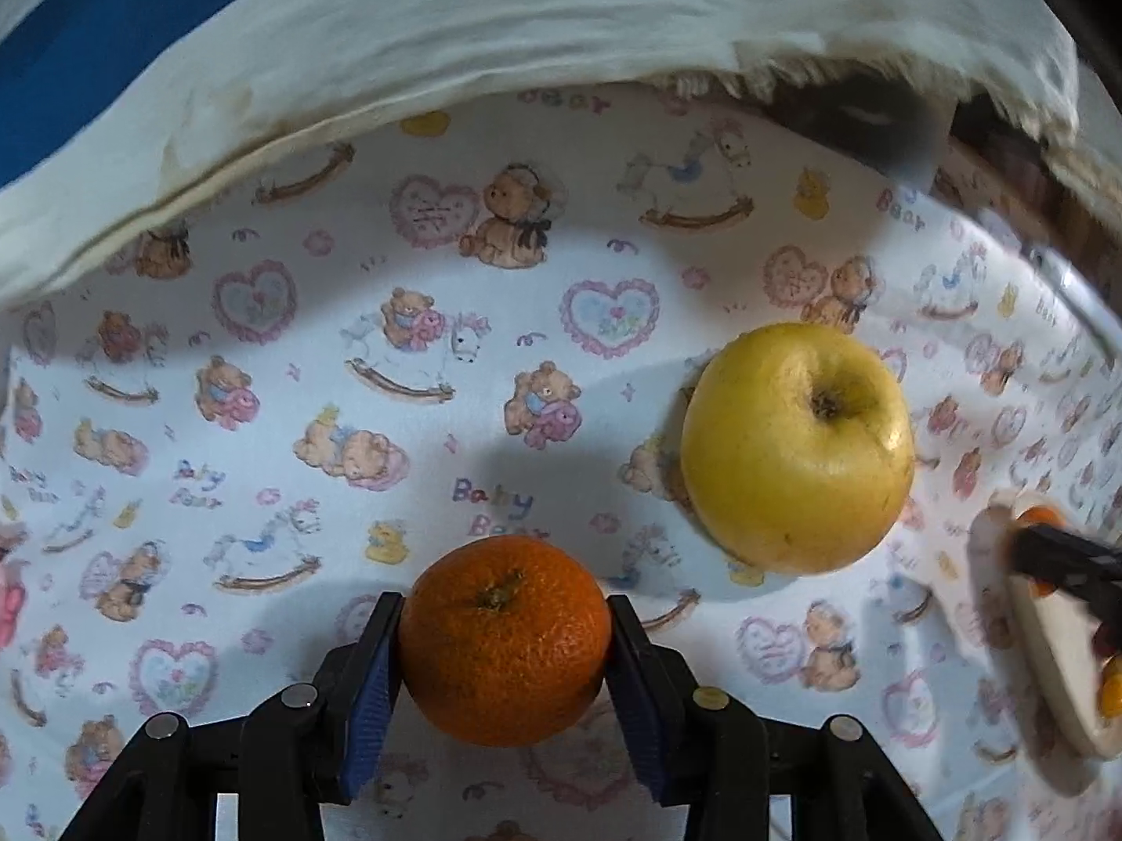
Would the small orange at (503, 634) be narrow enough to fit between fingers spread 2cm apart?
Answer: no
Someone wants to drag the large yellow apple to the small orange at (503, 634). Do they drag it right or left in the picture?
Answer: left
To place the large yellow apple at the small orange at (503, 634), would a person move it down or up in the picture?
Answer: down
